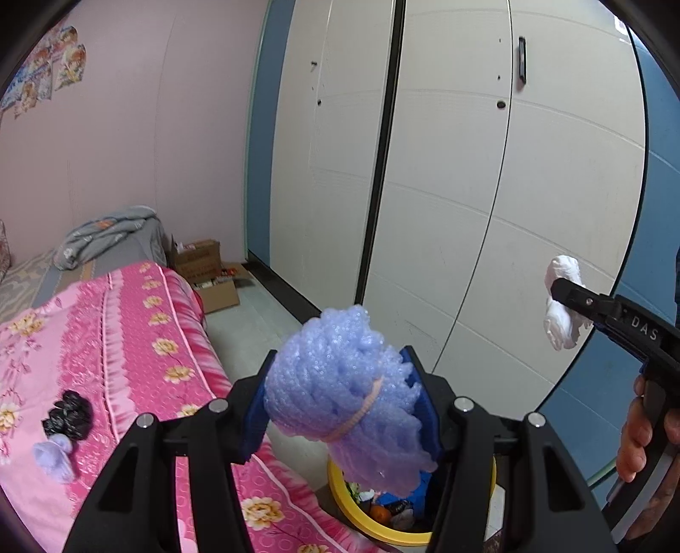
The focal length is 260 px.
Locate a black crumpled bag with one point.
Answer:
[68, 415]

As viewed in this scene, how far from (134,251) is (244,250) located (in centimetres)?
102.4

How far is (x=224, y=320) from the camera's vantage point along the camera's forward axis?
4.526 ft

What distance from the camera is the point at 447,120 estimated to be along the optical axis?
55.1 centimetres

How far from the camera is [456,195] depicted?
0.611m

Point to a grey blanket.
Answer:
(111,234)

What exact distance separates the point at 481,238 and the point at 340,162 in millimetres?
585

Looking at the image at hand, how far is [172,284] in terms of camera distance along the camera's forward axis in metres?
0.607

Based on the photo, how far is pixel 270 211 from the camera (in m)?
1.400

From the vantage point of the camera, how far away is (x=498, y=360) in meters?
0.618

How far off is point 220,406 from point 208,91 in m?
1.789

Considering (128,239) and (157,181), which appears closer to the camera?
(128,239)

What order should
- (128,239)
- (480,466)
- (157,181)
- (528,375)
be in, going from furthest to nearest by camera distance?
(157,181), (128,239), (528,375), (480,466)

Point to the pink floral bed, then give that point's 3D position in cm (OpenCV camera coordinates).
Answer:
(140, 340), at (-38.9, 10.0, 39.5)

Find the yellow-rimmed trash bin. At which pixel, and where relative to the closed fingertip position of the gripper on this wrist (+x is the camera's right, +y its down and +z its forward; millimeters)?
(340, 489), offset (2, 231, 142)

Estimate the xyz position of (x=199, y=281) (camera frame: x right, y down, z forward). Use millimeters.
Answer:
(-835, -47, 1405)

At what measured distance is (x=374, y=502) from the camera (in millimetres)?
420

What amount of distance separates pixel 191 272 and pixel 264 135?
895mm

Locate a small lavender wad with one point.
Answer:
[55, 457]

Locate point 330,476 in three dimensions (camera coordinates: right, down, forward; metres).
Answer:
(-0.013, 0.256, 0.292)

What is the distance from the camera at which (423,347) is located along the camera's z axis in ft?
2.723

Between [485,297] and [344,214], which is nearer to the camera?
[485,297]
